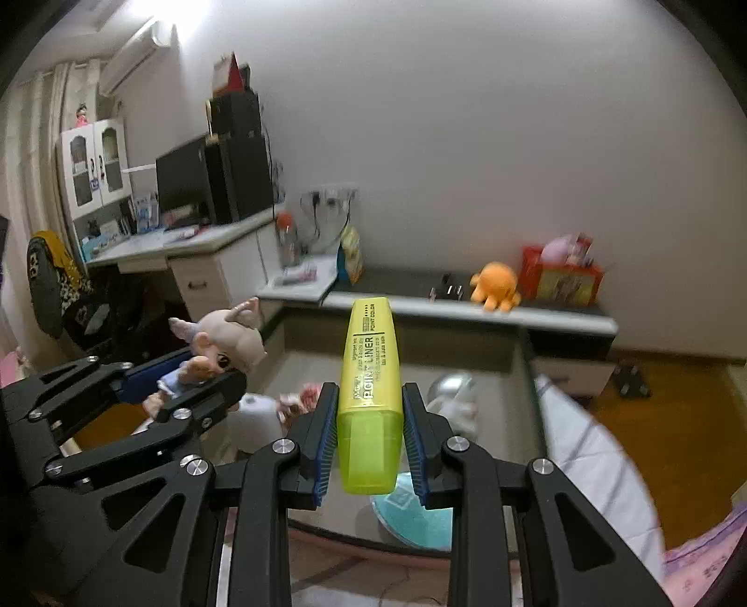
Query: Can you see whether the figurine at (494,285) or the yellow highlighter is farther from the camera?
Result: the figurine
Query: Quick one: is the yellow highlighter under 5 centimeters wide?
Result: yes
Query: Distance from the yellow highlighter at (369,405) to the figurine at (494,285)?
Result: 95.0 centimeters
